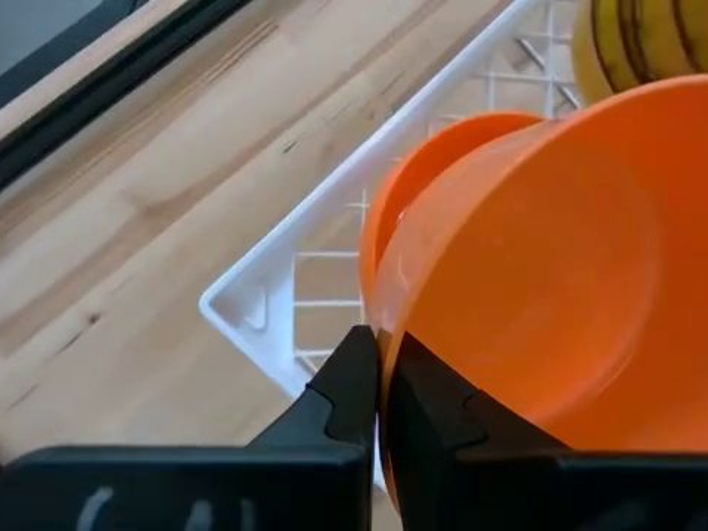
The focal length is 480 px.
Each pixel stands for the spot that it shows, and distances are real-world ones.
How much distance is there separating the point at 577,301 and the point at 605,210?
29mm

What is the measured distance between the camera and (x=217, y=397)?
1.204ft

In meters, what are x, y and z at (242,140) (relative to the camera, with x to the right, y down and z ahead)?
(-0.088, -0.098, 0.374)

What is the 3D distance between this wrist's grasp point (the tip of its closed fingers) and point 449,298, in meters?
0.03

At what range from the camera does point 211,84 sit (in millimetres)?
369

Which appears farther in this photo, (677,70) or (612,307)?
(677,70)

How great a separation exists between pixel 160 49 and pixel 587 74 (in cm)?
28.9

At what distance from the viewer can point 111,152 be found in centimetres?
35.3

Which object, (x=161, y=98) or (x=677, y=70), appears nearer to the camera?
(x=677, y=70)

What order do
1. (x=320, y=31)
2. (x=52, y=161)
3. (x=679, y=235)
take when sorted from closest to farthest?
(x=679, y=235)
(x=52, y=161)
(x=320, y=31)

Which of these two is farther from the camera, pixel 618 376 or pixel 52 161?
pixel 52 161

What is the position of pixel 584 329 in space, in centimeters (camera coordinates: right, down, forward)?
(7.1, 2.0, 14.9)

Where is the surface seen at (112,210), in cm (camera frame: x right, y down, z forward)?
(-18.1, -4.1, 35.2)

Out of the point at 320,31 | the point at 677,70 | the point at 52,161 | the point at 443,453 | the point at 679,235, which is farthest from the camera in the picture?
the point at 320,31

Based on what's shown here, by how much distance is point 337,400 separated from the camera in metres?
0.07

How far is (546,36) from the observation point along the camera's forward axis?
43.3 cm

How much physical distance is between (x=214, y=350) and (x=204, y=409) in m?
0.05

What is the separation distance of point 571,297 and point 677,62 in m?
0.12

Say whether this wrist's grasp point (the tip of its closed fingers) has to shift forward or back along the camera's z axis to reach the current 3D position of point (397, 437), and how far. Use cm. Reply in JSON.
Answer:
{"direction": "back", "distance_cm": 2.4}

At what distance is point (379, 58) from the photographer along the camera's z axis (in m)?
0.40

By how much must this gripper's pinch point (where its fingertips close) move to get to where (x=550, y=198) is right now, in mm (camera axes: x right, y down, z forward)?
(45, -38, 19)

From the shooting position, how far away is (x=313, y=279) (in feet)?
1.26

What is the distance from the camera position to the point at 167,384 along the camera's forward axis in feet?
1.18

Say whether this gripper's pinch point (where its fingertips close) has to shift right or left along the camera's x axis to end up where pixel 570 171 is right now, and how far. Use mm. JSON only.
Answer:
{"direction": "right", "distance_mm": 49}

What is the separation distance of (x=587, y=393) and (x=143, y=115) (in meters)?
0.35

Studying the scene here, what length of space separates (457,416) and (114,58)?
376 millimetres

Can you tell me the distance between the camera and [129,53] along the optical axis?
0.34m
